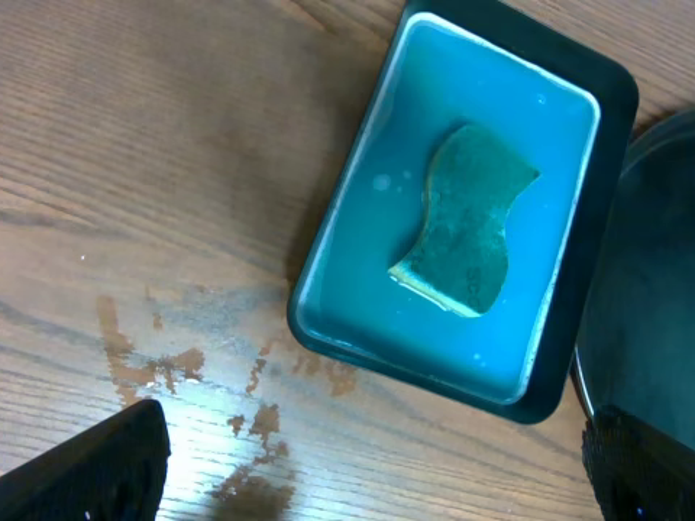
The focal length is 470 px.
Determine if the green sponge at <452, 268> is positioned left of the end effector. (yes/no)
no
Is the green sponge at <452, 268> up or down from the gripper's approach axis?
down
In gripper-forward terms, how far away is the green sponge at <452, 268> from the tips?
20 cm
